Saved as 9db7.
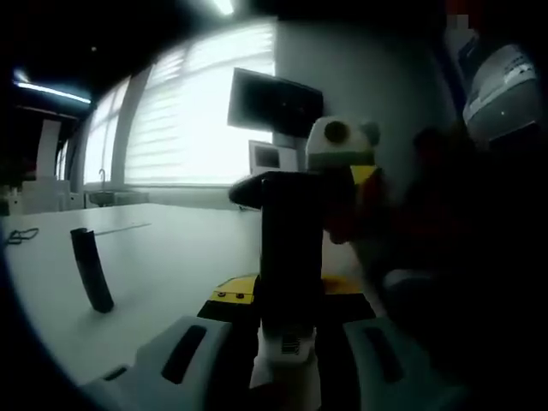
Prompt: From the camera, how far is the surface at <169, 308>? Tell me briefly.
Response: Roughly 13.5 centimetres.

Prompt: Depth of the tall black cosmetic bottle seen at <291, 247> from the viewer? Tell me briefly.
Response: The camera is 9.3 centimetres from the tall black cosmetic bottle seen at <291, 247>.

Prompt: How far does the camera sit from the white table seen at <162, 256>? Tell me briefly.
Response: Close to 25.9 centimetres.

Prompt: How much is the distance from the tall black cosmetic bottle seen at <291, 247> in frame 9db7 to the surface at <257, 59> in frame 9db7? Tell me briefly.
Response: About 175.1 centimetres, straight-line.

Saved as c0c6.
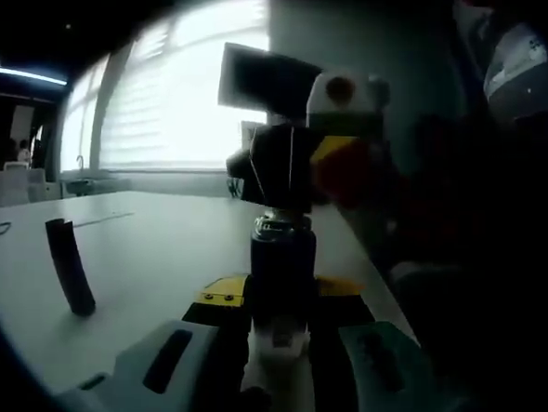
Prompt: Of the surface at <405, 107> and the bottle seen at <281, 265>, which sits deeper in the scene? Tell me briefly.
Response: The farther one is the surface at <405, 107>.

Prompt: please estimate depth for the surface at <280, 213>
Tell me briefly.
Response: About 10.0 centimetres.

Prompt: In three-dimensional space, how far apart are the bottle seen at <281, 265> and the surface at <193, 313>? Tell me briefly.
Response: Close to 4.9 centimetres.

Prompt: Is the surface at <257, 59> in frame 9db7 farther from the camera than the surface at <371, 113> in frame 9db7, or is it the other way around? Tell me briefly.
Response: the surface at <257, 59> in frame 9db7

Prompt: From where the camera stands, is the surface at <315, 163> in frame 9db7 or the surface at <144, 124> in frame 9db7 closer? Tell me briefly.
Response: the surface at <315, 163> in frame 9db7

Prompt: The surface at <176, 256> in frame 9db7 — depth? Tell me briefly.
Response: About 27.1 centimetres.

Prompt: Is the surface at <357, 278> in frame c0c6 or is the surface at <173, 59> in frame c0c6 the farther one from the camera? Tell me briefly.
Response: That's the surface at <173, 59> in frame c0c6.

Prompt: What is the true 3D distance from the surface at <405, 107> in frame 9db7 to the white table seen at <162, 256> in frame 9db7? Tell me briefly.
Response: Somewhere around 158.0 centimetres.

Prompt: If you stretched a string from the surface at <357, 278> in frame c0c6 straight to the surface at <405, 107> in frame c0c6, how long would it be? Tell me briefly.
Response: I get 117.5 centimetres.

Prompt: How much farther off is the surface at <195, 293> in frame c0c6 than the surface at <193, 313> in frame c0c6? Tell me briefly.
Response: Depth difference is 12.0 centimetres.

